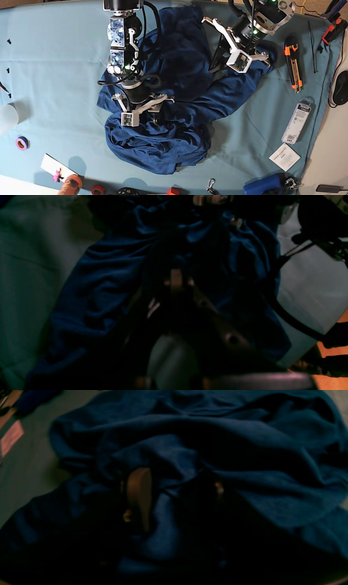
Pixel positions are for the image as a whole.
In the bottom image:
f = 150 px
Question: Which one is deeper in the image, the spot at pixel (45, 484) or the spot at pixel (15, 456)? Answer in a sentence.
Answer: Between the spot at pixel (15, 456) and the spot at pixel (45, 484), the one lying at greater depth is the spot at pixel (15, 456).

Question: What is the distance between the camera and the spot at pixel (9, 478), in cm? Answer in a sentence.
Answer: The spot at pixel (9, 478) is at a depth of 27 cm.

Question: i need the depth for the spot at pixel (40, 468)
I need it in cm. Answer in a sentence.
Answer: The distance between the lens and the spot at pixel (40, 468) is 25 cm.

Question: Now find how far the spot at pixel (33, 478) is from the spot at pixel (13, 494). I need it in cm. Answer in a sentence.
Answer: Measured point to point, the spot at pixel (13, 494) and the spot at pixel (33, 478) are 4 cm apart.

